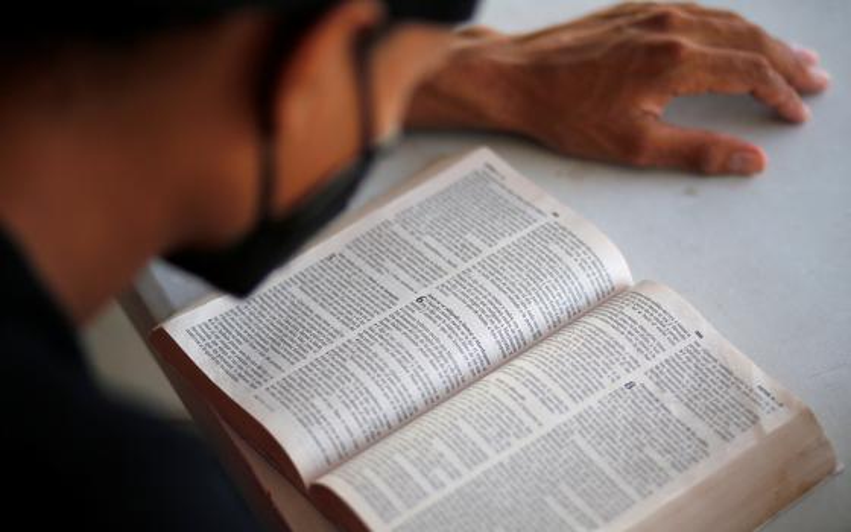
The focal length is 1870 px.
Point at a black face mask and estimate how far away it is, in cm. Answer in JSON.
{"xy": [297, 221], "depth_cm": 76.0}
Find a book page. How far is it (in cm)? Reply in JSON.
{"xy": [401, 310], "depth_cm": 89.1}
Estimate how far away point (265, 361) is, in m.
0.881
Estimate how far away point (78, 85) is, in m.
0.671
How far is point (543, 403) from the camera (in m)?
0.840
